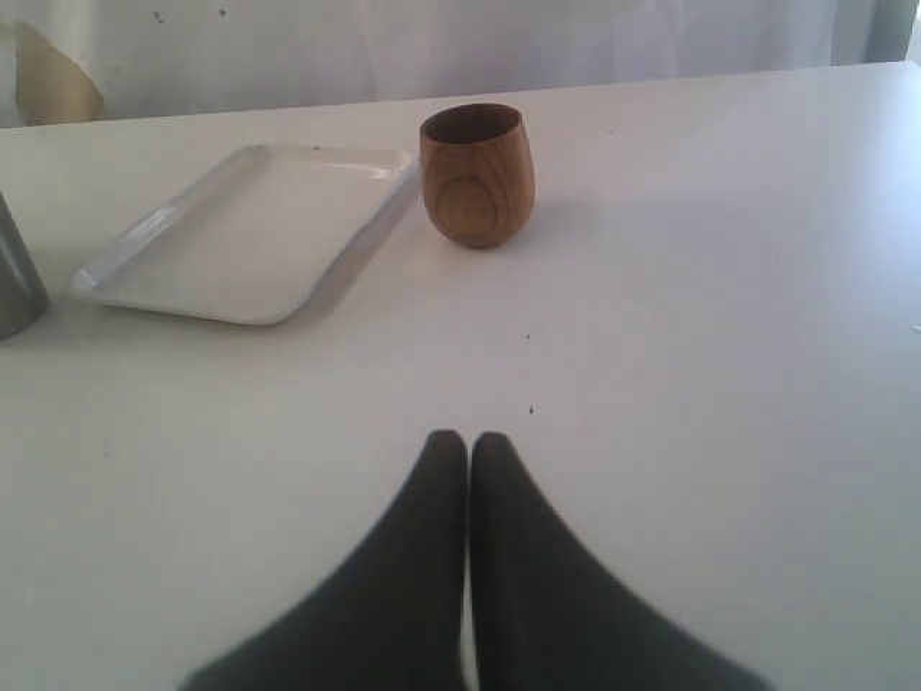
Operator: How distant is the wooden cup at (475, 176) from the tray at (246, 232), in inches? Number only.
Robot: 8.0
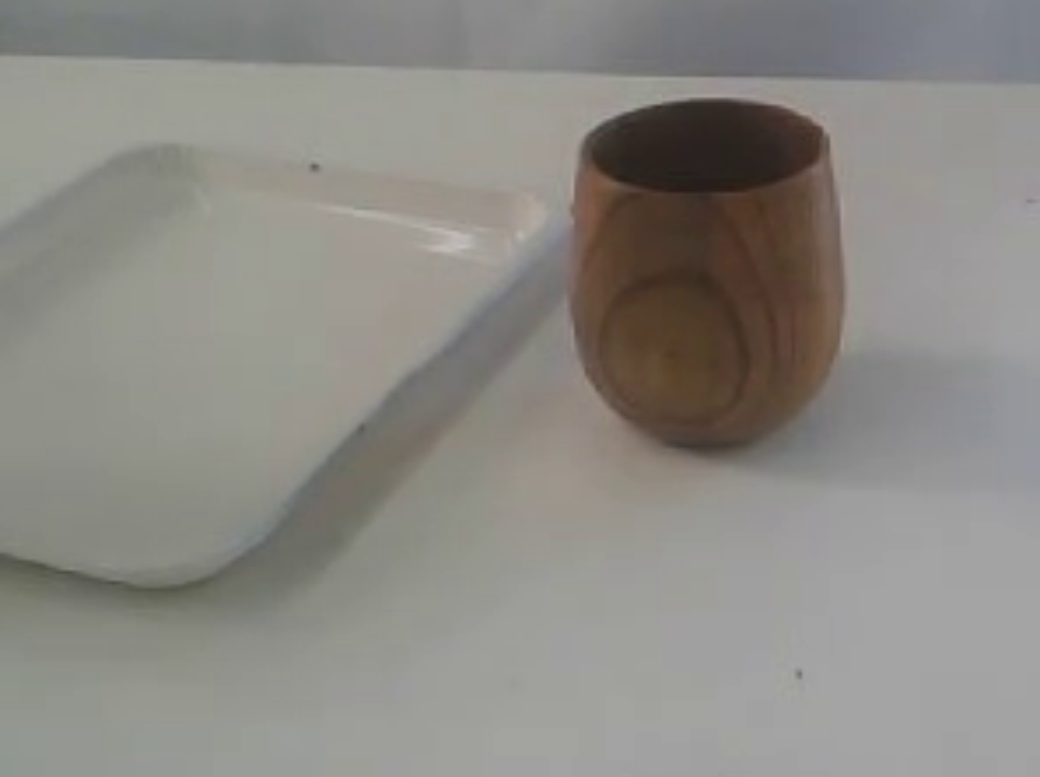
Operator: How distant is the tray at (103, 358) from the wooden cup at (705, 271), in inches? Number only.
Robot: 8.3
